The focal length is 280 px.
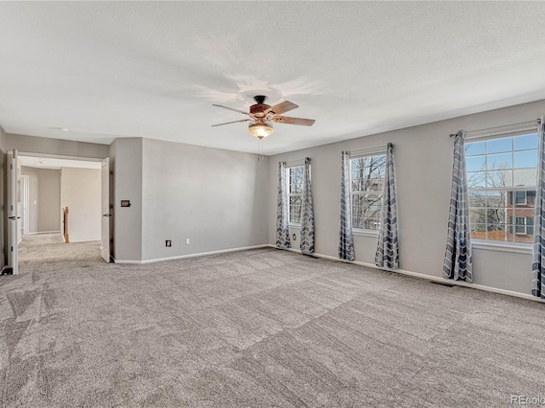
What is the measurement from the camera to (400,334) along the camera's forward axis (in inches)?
108

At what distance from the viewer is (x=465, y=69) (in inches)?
110

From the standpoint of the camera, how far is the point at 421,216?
473 centimetres

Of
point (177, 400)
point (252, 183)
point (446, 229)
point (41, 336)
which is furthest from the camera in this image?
point (252, 183)

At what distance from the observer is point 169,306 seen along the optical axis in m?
3.35

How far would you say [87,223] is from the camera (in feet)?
29.8

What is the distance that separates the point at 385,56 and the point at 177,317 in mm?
3329

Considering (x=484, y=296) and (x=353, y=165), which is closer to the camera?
(x=484, y=296)

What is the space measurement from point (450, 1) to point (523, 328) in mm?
3121

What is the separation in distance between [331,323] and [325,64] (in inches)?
102

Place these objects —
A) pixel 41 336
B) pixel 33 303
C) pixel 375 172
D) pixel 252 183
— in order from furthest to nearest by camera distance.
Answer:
1. pixel 252 183
2. pixel 375 172
3. pixel 33 303
4. pixel 41 336

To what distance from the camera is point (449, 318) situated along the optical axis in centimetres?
314

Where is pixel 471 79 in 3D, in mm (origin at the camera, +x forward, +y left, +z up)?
(3036, -2115, 1322)

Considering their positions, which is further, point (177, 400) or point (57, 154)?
point (57, 154)

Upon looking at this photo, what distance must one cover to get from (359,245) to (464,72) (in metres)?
3.53

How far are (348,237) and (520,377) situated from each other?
3.67 meters

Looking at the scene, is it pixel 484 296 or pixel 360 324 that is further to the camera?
pixel 484 296

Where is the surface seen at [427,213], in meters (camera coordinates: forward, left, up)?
(4.67, -2.54, -0.15)

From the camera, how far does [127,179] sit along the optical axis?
5628 millimetres

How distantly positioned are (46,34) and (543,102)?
5.36 metres

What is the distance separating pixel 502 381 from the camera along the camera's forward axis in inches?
81.5

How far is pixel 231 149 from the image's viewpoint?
6.97 meters

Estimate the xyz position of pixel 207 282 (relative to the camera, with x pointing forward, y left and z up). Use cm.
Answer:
(441, 103, -124)
